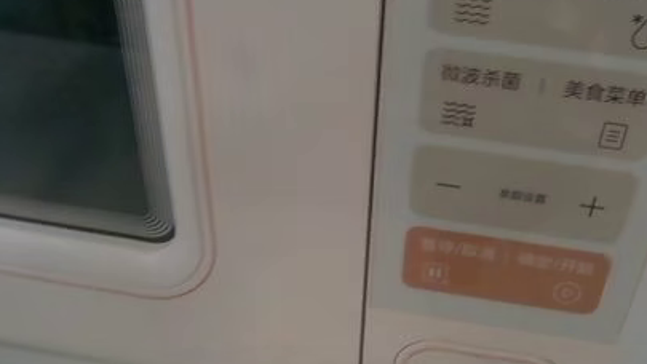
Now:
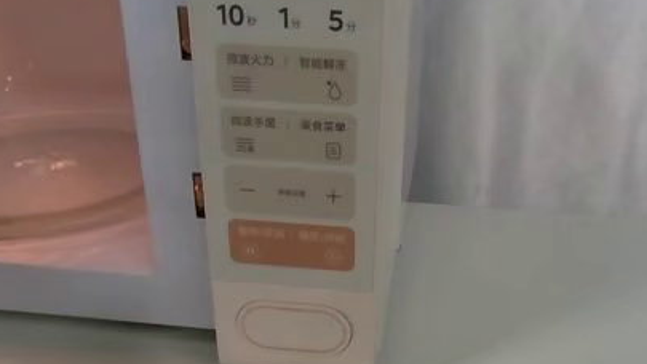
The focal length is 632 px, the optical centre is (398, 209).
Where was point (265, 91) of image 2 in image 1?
[515, 26]
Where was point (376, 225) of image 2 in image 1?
out of view
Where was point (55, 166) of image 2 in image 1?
hidden
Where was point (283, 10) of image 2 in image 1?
out of view
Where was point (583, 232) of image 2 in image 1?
out of view
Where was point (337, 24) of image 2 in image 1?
out of view
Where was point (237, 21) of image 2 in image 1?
out of view
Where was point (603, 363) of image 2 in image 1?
out of view
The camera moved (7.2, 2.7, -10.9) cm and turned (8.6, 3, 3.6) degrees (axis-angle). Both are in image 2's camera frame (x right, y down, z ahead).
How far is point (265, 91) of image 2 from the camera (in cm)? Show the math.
In image 1: (515, 26)
Lens distortion: small
Corrected for the turn = (515, 26) rotated by (-8.6, -3, -3.6) degrees = (470, 121)
Shift in x = 470 - 265 = 205 px
Pixels from centre = 470 - 398 = 72 px
Depth = (focal length × move right - pixels from centre × move ahead) / shift = (632 × 7.2 - 72 × (-10.9)) / 205 = (4550.4 - (-784.8)) / 205 = 5335.2 / 205 = 26.0 cm
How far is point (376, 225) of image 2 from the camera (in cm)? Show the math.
In image 1: out of view, so can't triangulate
Depth ≈ 28.2 cm
